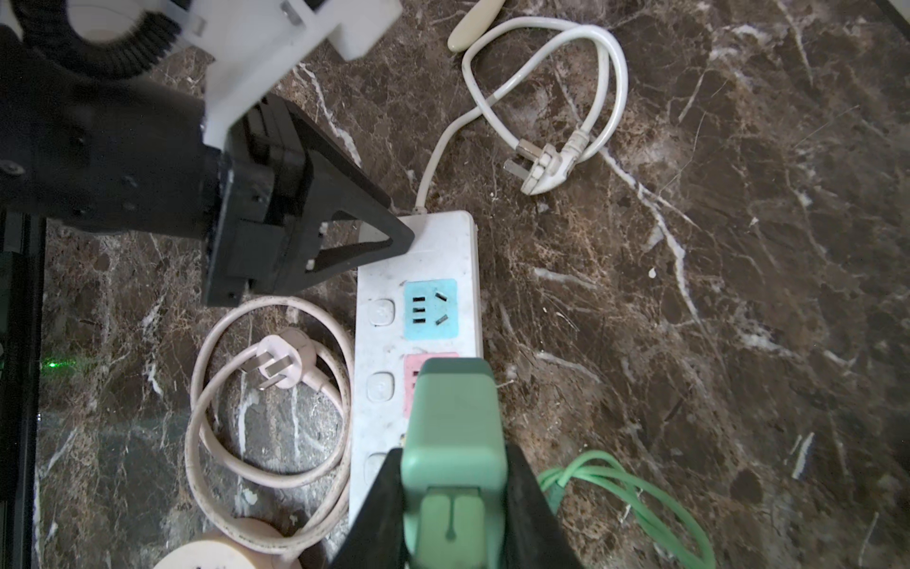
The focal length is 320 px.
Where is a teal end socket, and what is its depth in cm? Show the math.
Position in the image: (453, 457)
Opposite edges: (401, 463), (507, 463)
Apparent size = 507 - 401 = 106 px
Actual size ~ 2.6 cm
Distance from the camera = focal length * actual size / apparent size = 320 * 2.6 / 106 = 7.8 cm
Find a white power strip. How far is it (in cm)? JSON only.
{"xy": [418, 291], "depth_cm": 20.0}
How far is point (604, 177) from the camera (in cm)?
22.9
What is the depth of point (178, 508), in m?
0.224
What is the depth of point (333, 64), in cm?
29.2
